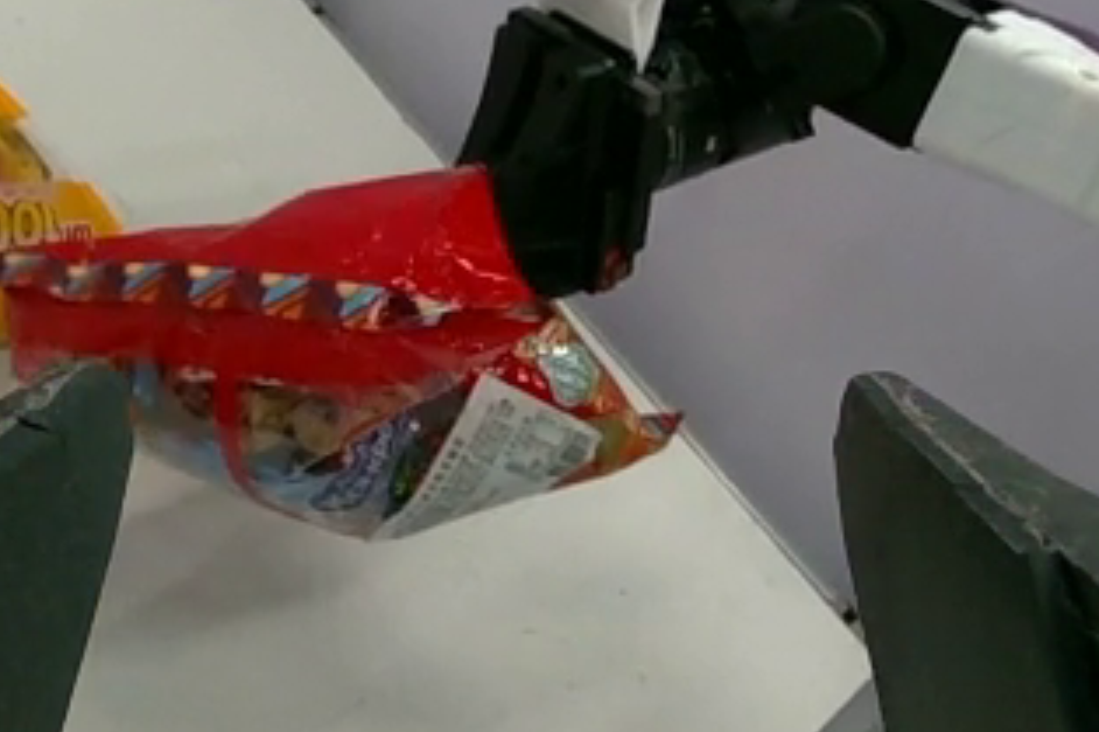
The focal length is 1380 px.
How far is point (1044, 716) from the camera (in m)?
0.089
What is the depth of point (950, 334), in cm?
86.5
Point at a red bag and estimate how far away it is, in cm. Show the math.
Location: (344, 355)
Edge pixels: (299, 197), (369, 537)
Size in pixels = √((369 - 299)² + (537 - 197)²) = 347 px
Real size ≈ 12.2 cm
Distance from the camera = focal length × real size / size in pixels = 1380 × 12.2 / 347 = 48.5 cm
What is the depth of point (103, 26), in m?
0.902
